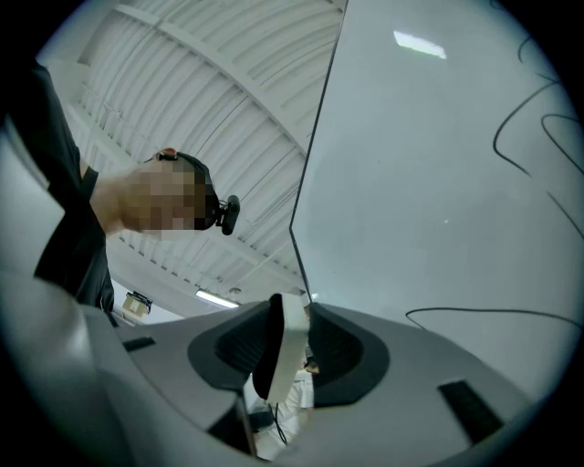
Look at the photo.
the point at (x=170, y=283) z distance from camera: 2.09 m
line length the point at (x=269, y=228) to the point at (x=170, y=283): 2.30 m
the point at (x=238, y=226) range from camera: 1.90 m
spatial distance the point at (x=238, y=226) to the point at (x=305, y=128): 1.54 m
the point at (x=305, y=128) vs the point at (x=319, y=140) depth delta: 1.01 m
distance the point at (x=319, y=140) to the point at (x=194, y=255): 2.49 m
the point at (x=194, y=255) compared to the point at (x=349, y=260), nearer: the point at (x=349, y=260)
